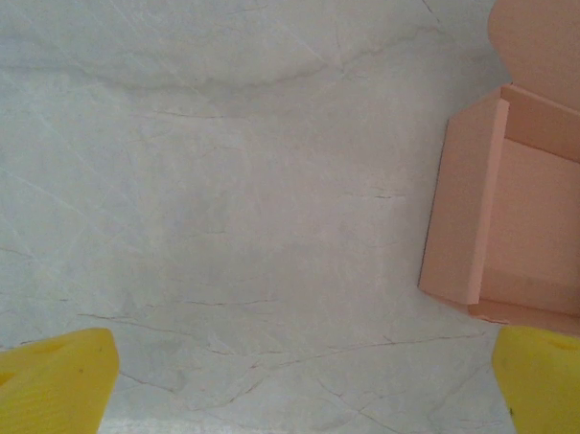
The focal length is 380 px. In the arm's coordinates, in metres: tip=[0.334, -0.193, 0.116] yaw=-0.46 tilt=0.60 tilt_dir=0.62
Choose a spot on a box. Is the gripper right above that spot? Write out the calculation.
Box: pixel (522, 233)
Going straight down, the gripper lands at: (242, 289)
Offset right in the image ≈ 0.169 m
Offset up in the image ≈ 0.026 m
Image right, in the arm's axes = (cos(yaw), sin(yaw)) = (cos(-0.46), sin(-0.46)) = (0.896, -0.444)
Image up, in the arm's axes = (-sin(yaw), cos(yaw)) = (0.444, 0.896)
Move = offset right × image right + offset up × image up = 0.169 × (0.896, -0.444) + 0.026 × (0.444, 0.896) = (0.163, -0.052) m
Goal = tip + move = (0.334, -0.193) + (0.163, -0.052) = (0.497, -0.245) m
Length of the move = √(0.163² + (-0.052)²) = 0.171 m
Lined up (within 0.02 m)? 0.171 ≥ 0.02, so no
